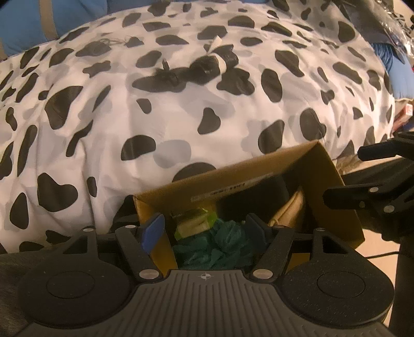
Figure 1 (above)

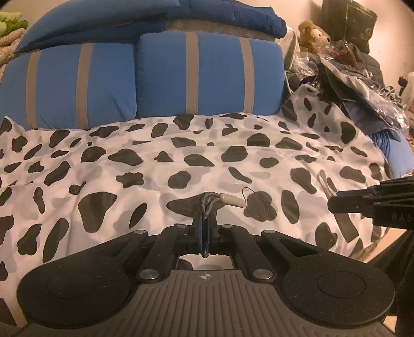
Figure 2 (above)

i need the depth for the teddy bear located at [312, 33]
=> 754 millimeters
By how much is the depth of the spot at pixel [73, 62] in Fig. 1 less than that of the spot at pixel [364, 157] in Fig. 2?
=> 175 millimeters
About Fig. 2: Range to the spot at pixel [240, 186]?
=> 398 millimeters
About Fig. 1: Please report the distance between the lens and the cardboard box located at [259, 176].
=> 271 millimeters
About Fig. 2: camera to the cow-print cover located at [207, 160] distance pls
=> 477 millimeters
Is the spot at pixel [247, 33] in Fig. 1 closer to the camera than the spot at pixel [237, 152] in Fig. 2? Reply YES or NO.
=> YES
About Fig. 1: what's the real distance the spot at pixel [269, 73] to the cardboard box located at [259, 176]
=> 198 millimeters
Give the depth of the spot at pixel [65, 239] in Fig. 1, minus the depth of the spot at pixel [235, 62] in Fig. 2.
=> -385 millimeters
